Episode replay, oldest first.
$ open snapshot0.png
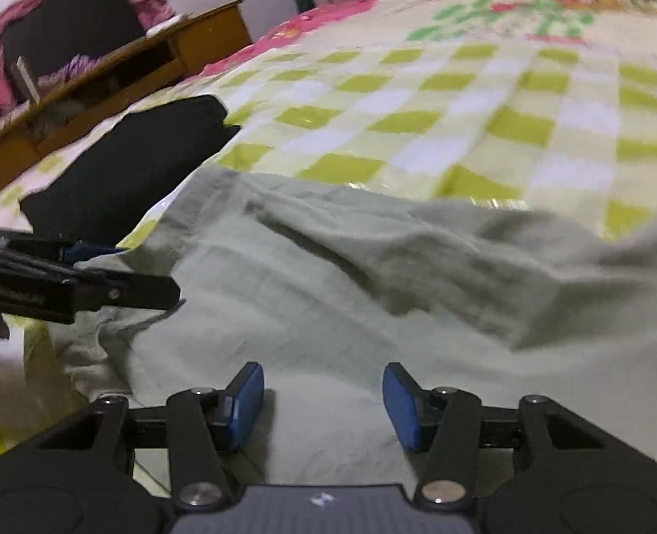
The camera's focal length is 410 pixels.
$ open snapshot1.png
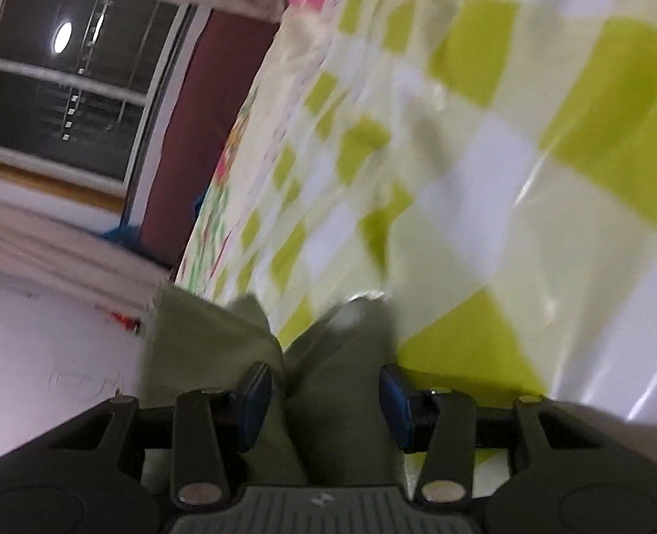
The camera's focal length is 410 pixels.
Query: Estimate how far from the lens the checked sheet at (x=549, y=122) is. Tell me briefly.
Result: Roughly 4.7in.
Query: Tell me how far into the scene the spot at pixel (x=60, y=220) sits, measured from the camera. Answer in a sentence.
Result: The spot at pixel (x=60, y=220) sits about 84.1in away.
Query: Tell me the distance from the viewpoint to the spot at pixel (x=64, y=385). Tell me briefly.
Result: 73.0in or so.
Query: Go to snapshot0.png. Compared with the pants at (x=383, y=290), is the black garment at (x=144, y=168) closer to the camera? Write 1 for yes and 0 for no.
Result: 0
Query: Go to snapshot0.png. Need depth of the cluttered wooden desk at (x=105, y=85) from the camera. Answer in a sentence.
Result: It's roughly 46.9in from the lens.
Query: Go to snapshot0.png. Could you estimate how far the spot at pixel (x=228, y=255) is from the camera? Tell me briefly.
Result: About 8.5in from the camera.
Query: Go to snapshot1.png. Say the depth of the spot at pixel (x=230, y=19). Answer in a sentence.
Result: The spot at pixel (x=230, y=19) sits about 67.6in away.
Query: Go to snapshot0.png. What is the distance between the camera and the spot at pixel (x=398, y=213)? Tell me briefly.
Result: Roughly 7.8in.
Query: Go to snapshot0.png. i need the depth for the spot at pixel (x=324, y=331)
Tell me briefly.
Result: Approximately 6.6in.
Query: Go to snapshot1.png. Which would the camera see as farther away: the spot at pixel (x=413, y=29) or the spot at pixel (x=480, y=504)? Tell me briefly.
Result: Probably the spot at pixel (x=413, y=29).
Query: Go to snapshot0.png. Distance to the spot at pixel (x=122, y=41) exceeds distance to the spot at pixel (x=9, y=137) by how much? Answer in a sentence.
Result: My estimate is 13.6in.
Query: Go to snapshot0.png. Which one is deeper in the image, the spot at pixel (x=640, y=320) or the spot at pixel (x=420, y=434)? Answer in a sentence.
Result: That would be the spot at pixel (x=640, y=320).
